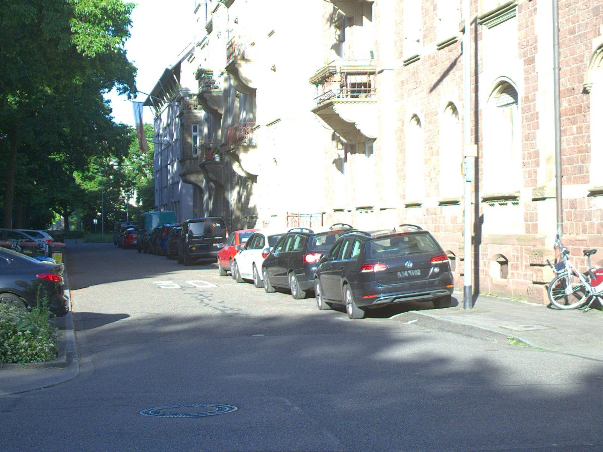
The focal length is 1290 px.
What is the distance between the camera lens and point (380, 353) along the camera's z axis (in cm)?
1520

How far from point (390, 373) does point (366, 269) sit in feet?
28.1

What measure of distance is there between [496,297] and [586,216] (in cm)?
282

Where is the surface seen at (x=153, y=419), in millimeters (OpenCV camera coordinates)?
(-1112, 1446, 9729)

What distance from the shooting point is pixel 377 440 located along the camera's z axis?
27.7 feet

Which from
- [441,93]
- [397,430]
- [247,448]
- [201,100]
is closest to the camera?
[247,448]

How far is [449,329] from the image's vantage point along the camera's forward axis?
62.5ft

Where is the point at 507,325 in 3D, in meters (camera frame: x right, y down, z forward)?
(2.84, 1.37, 17.87)

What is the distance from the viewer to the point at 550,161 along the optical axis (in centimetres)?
2204

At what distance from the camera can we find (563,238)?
70.9ft

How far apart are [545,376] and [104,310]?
1412 cm

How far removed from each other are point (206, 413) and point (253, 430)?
110cm

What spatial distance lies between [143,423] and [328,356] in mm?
5599

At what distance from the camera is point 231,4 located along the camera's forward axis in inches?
2554

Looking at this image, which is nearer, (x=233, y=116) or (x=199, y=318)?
(x=199, y=318)

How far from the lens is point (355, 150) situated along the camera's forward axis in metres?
39.4

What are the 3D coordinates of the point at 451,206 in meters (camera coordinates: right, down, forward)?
(3.31, -0.43, 28.58)

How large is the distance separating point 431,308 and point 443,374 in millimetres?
9226

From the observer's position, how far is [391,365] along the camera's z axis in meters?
13.6

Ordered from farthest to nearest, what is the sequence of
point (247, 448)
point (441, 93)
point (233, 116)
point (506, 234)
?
point (233, 116), point (441, 93), point (506, 234), point (247, 448)

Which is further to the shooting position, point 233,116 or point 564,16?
point 233,116

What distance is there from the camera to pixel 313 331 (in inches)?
742

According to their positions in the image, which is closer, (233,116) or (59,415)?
(59,415)
